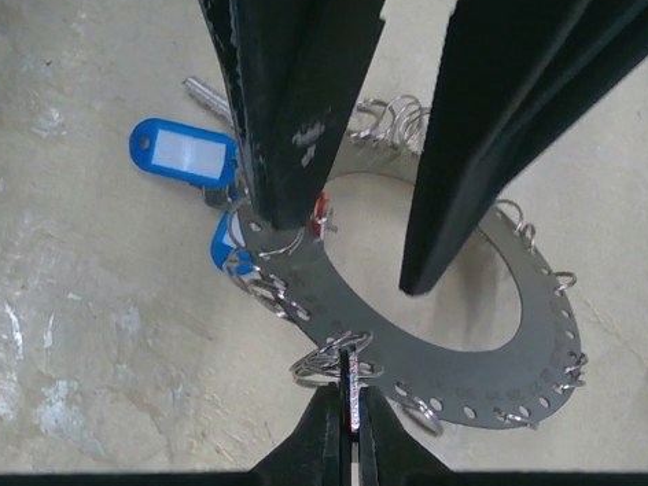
What's the depth of point <150, 269> in this frame? Answer: Point <150, 269> lies at roughly 252 millimeters from the camera.
What's the depth of point <65, 0> in this frame? Answer: Point <65, 0> lies at roughly 257 millimeters from the camera.
What's the depth of point <32, 103> in this frame? Answer: Point <32, 103> lies at roughly 252 millimeters from the camera.
What's the depth of point <186, 323> in this frame? Answer: Point <186, 323> lies at roughly 252 millimeters from the camera.
What's the depth of point <350, 239> in this frame? Answer: Point <350, 239> lies at roughly 265 millimeters from the camera.
